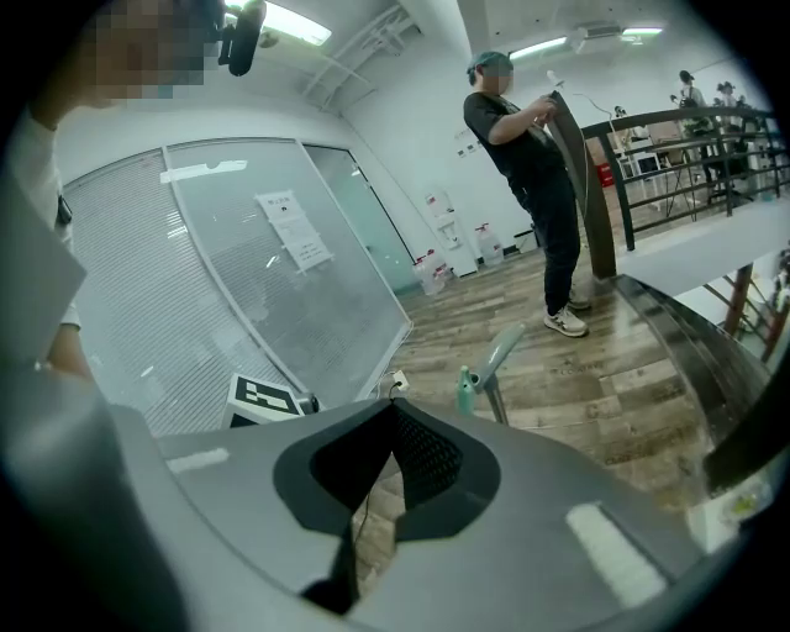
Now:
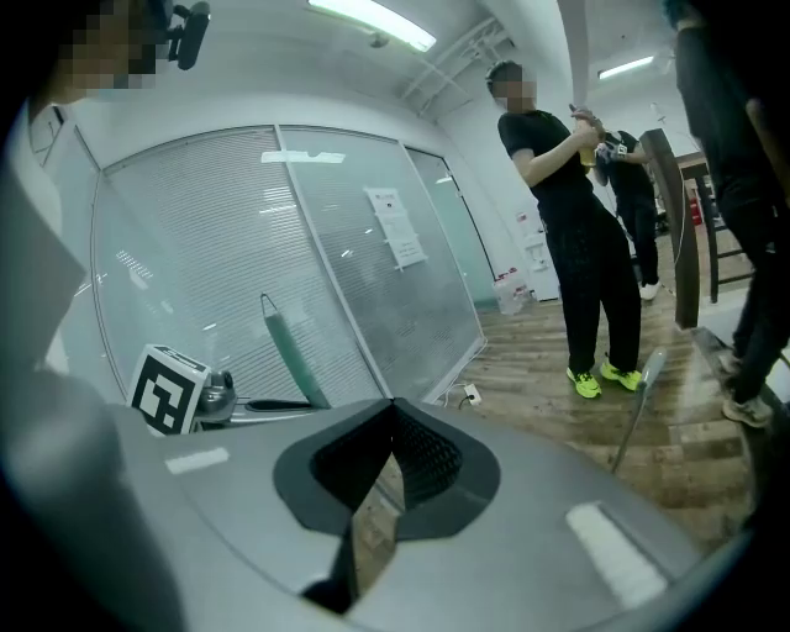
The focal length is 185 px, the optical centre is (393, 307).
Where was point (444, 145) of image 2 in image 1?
[350, 137]
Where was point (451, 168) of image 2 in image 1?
[357, 160]
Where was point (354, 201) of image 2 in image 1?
[245, 211]
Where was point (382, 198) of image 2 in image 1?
[275, 202]
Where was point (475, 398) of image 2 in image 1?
[403, 383]
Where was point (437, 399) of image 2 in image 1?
[371, 391]
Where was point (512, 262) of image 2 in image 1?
[429, 244]
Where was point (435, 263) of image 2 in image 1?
[342, 259]
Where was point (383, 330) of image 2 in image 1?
[293, 337]
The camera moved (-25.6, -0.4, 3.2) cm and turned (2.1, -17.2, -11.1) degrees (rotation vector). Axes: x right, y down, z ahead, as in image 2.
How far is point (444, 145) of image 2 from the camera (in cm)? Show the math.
Match in image 1: (350, 137)
Lens distortion: too large to triangulate
Depth ≈ 223.1 cm
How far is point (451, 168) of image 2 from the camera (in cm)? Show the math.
Match in image 1: (357, 160)
Lens distortion: too large to triangulate
Depth ≈ 233.1 cm
